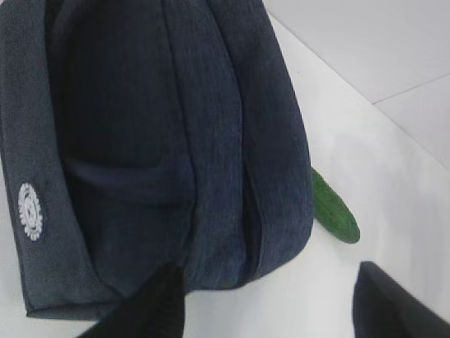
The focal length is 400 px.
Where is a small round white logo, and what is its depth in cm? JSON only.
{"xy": [28, 201], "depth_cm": 24.4}
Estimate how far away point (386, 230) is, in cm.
64.7
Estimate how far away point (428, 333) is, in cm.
8.0
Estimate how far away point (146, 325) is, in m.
0.09
